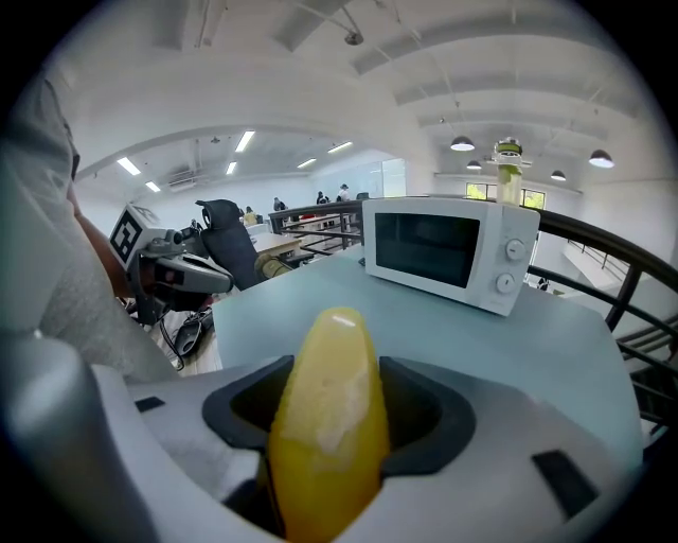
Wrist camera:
how far away is point column 200, row 319 from the camera in this shot
Use meters. Reply in plain English. Estimated at 1.42 m.
What is the true 3D distance from point column 200, row 319 to point column 405, row 152? Use meters. Reply in plain English. roughly 5.54 m
Is it point column 368, row 238 or point column 209, row 178 that's closer to the camera? Reply in plain English. Point column 368, row 238 is closer.
does point column 405, row 152 exceed 6 m in distance from the camera no
